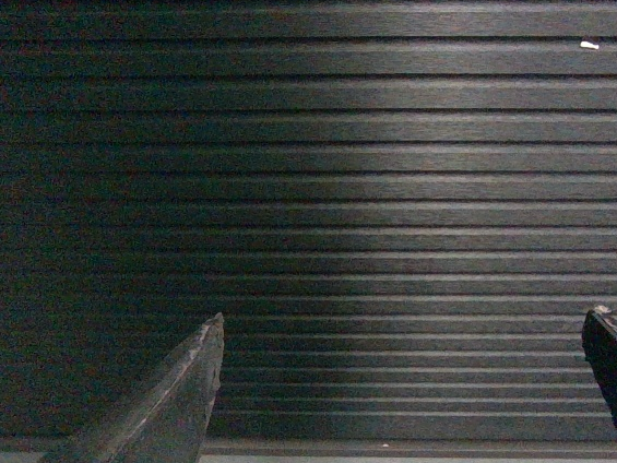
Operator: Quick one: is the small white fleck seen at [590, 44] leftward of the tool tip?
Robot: no
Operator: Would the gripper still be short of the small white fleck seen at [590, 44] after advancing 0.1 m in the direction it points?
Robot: yes
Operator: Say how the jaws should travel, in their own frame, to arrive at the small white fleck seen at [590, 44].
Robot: 0.131 m right, 0.033 m up, 0.219 m forward
